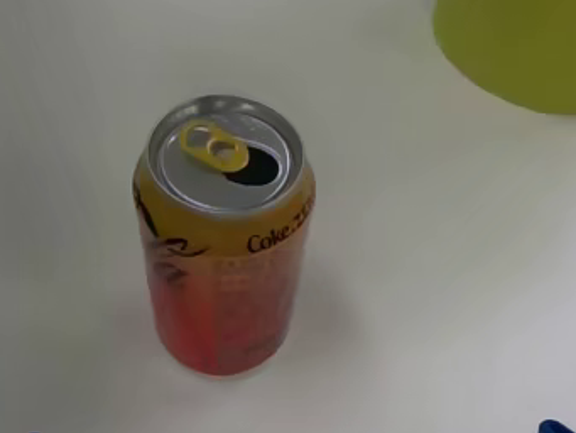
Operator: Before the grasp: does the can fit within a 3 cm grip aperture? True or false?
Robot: False
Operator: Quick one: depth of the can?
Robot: About 21.7 cm
